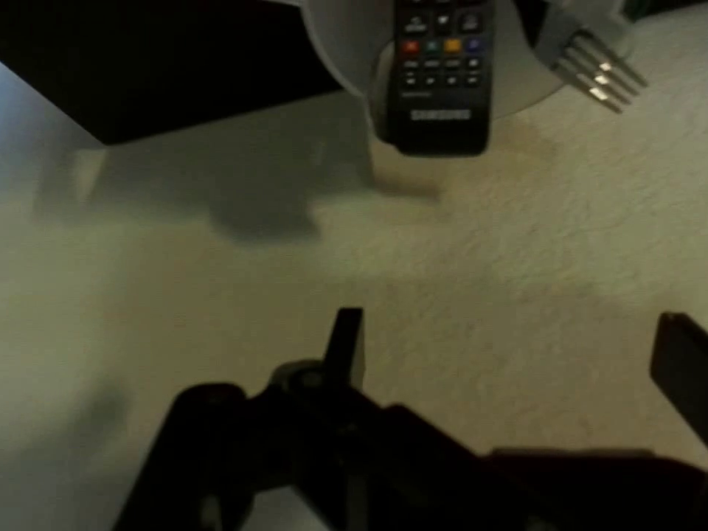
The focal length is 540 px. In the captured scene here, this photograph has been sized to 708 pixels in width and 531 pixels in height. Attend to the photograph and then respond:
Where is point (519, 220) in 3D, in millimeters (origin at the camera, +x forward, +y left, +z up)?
(306, -96, 26)

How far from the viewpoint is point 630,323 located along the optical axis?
25.6 cm

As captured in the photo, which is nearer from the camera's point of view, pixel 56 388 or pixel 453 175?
pixel 453 175

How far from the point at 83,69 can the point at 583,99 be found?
0.345 meters

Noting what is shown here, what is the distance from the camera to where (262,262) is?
369 mm

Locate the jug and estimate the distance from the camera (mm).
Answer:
(343, 44), 238 mm

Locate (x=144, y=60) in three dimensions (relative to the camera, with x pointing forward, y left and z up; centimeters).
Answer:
(39.5, 14.6, 14.4)

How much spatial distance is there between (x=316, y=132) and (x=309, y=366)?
12.18 inches

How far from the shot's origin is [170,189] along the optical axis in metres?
0.439

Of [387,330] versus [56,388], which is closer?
[387,330]

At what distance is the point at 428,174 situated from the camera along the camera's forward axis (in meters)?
0.345

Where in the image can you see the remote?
(439, 82)

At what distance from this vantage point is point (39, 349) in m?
0.418

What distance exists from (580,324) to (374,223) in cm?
14.1

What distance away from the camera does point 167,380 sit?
0.358 metres

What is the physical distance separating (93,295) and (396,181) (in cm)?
24.3

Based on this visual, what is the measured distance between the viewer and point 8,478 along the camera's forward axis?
37.6cm

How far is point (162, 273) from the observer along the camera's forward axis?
0.402 metres

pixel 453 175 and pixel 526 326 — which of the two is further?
pixel 453 175
